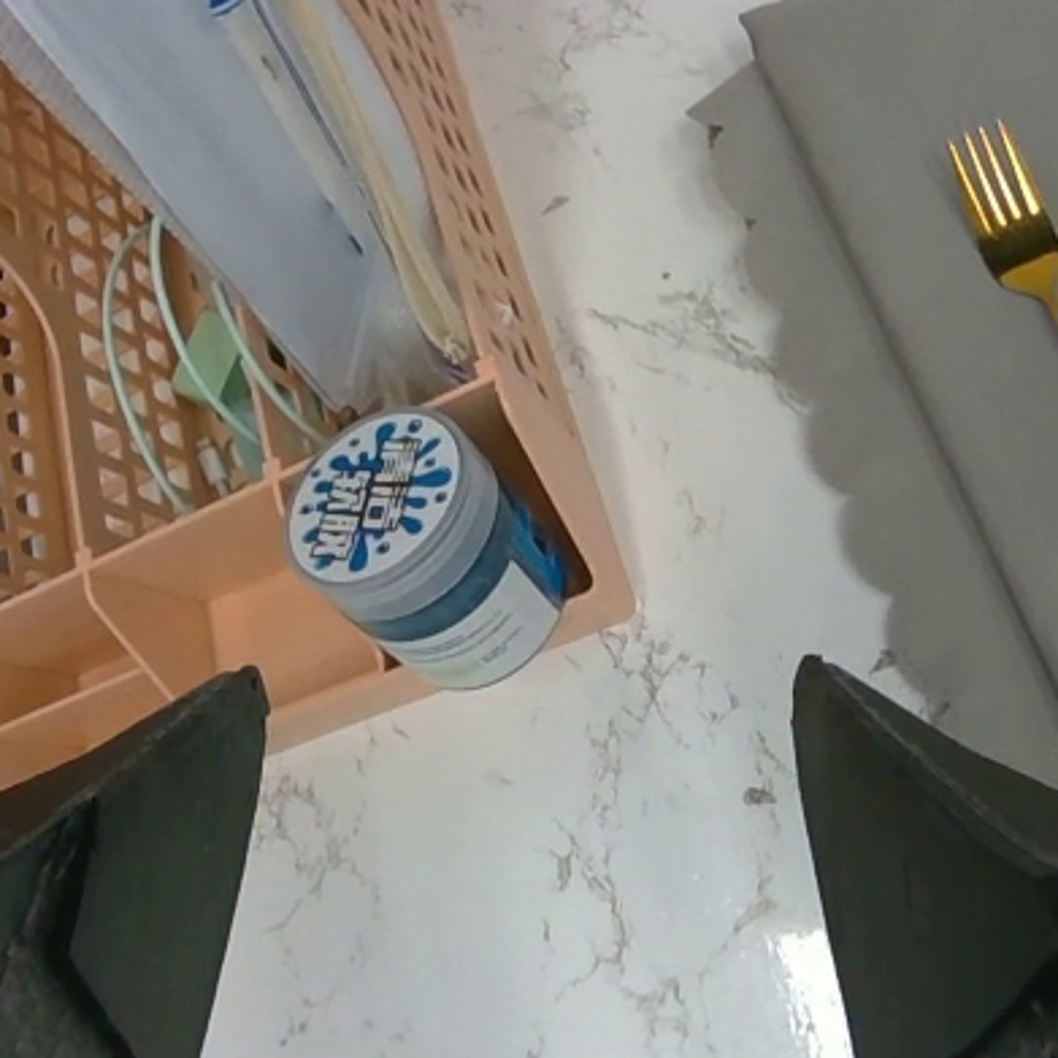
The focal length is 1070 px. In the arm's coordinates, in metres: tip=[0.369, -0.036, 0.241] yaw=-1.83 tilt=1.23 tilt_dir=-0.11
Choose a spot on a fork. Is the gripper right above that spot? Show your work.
Fork: pixel (1005, 207)
Where the gripper would land: (797, 812)
Offset right in the picture ≈ 0.088 m
Offset up in the picture ≈ 0.196 m
Picture right, in the arm's axes = (cos(yaw), sin(yaw)) = (cos(-1.83), sin(-1.83)) = (-0.256, -0.967)
Picture up, in the arm's axes = (-sin(yaw), cos(yaw)) = (0.967, -0.256)
Move = offset right × picture right + offset up × picture up = 0.088 × (-0.256, -0.967) + 0.196 × (0.967, -0.256) = (0.167, -0.135) m
New position = tip + move = (0.369, -0.036) + (0.167, -0.135) = (0.536, -0.171) m
Length of the move = √(0.167² + (-0.135)²) = 0.215 m
Lined up (within 0.02 m)? 0.215 ≥ 0.02, so no
